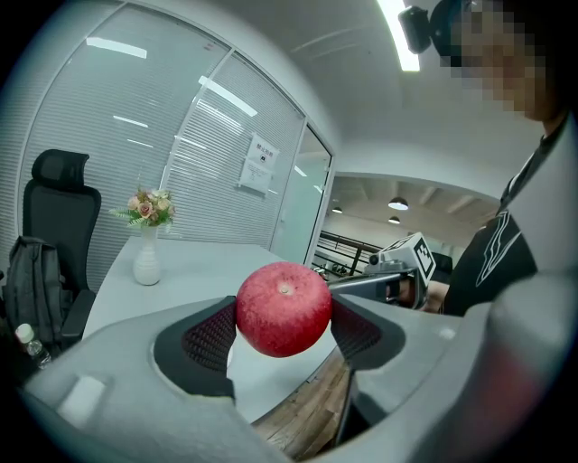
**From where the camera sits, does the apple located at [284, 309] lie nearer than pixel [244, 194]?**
Yep.

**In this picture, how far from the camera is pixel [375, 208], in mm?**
4482 mm.

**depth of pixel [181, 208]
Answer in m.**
It's about 0.791 m away.

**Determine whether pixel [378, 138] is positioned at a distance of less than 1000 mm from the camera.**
Nope.

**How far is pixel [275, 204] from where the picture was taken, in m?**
Depth: 1.461 m.

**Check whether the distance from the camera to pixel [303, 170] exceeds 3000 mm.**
Nope.

